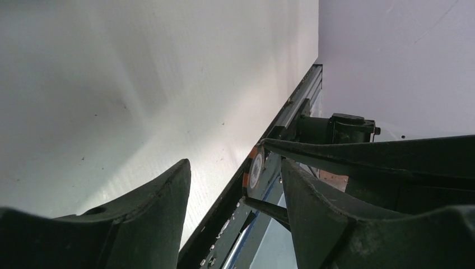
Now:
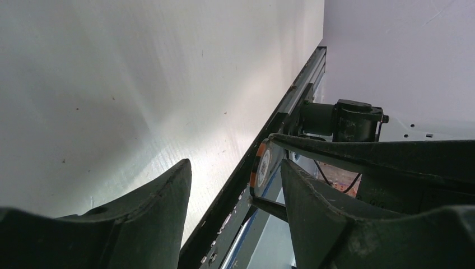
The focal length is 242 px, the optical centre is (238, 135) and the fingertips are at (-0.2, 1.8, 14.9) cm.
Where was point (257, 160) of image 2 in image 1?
[249, 161]
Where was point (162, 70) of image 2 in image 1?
[165, 84]
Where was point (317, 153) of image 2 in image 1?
[304, 155]
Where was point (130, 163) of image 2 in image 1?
[137, 165]
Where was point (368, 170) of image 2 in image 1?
[351, 170]
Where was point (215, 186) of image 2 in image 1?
[213, 191]
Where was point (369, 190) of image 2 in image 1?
[355, 192]
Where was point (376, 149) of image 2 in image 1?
[355, 149]
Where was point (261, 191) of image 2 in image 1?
[258, 195]
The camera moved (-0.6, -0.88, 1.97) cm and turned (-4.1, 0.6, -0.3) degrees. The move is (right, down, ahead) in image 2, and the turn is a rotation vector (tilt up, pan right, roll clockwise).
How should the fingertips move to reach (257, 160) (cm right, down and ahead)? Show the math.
Same point in image 1: (249, 161)
Lens distortion: small
Without the rotation = (249, 161) rotated by (4.1, -0.6, 0.3) degrees = (246, 144)
Shift in y = 144 − 160 = -16 px
Pixels from centre = 144 − 135 = 9 px
Depth = (focal length × move down − pixels from centre × move ahead) / shift = (242 × (-0.88) − 9 × 1.97) / (-16) = (-212.96 − 17.73) / (-16) = -230.69 / (-16) = 14.4 cm
Right of the camera = (x − centre x) × depth / focal length = (257 − 238) × 14.4 / 242 = 1.1 cm
Down from the camera = (y − centre y) × depth / focal length = (160 − 135) × 14.4 / 242 = 1.5 cm
Offset = (right, down, depth) − fingertips = (1.1, 1.5, 14.4) − (-0.2, 1.8, 14.9) = (1.3, -0.3, -0.5) cm
Would the fingertips close on that exact spot? yes
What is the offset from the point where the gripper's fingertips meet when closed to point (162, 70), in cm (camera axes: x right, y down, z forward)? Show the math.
Same point in image 1: (165, 84)
Lens distortion: small
Without the rotation = (165, 84) rotated by (4.1, -0.6, 0.3) degrees = (161, 65)
Shift in y = 65 − 70 = -5 px, too small to triangulate
Depth by eye ≈ 15.2 cm
Right of the camera = (x − centre x) × depth / focal length = (162 − 238) × 15.2 / 242 = -4.8 cm
Down from the camera = (y − centre y) × depth / focal length = (70 − 135) × 15.2 / 242 = -4.1 cm
Offset = (right, down, depth) − fingertips = (-4.8, -4.1, 15.2) − (-0.2, 1.8, 14.9) = (-4.6, -5.9, 0.3) cm
Would the fingertips close on that exact spot? no
